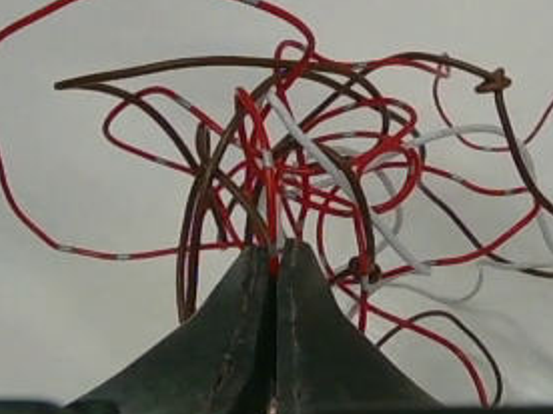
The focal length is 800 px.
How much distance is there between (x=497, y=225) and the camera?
0.31 m

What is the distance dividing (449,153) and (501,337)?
86mm

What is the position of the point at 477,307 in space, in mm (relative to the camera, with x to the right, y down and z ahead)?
(75, 37, 293)

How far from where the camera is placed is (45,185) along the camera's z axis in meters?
0.44

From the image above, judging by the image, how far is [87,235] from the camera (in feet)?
1.32

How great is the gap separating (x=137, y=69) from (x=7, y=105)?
104 millimetres

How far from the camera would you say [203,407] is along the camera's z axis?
77mm

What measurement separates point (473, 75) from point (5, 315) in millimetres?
254

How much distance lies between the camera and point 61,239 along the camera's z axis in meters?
0.41

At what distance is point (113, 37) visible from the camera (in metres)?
0.48

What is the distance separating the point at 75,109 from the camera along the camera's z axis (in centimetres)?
46.1

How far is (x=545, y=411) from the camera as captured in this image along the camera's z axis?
3.4 centimetres

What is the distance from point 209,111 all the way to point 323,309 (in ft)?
1.03

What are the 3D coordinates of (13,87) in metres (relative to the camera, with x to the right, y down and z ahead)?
(-0.166, -0.076, 0.502)

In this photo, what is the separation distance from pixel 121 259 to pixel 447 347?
16.8 centimetres

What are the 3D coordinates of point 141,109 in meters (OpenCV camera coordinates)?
(-0.074, -0.054, 0.434)

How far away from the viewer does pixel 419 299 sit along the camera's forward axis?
30.5 cm

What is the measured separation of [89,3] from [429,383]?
0.35 metres
